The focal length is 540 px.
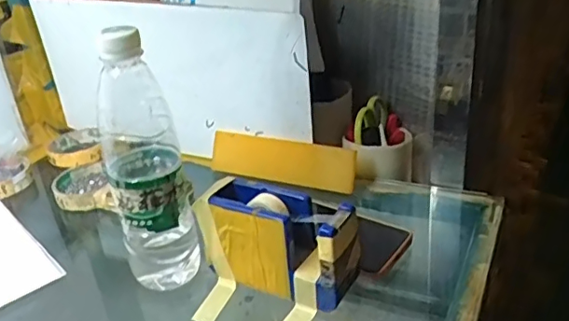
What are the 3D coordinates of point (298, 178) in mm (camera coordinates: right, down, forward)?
(17, 21, 638)

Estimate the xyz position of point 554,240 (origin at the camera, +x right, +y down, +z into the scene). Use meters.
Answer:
(0.647, 0.191, 1.297)

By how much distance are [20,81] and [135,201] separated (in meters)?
0.491

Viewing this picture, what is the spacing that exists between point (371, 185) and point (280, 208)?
215mm

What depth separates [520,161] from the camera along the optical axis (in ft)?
4.286

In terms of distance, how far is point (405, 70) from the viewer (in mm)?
653

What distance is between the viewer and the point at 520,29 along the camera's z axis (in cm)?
64.7

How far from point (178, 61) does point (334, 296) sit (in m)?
0.373

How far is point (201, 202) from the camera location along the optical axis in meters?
0.466

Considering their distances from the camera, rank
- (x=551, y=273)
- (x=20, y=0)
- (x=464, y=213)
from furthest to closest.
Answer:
(x=551, y=273) → (x=20, y=0) → (x=464, y=213)

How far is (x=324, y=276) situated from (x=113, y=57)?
9.15 inches

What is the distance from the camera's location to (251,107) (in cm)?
66.2

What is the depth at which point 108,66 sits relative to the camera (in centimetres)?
41.0

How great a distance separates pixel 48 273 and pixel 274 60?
1.053ft

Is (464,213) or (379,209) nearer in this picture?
(464,213)

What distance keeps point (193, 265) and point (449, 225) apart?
0.285 meters

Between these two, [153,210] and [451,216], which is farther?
[451,216]

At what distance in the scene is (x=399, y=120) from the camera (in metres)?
0.699

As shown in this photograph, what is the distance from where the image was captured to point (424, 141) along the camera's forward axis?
0.672 metres

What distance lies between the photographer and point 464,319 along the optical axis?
0.423 meters

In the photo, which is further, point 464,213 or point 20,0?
point 20,0

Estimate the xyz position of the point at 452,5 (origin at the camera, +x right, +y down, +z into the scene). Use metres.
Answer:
(0.166, -0.153, 0.533)

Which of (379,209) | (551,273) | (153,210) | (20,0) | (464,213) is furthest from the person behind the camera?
(551,273)
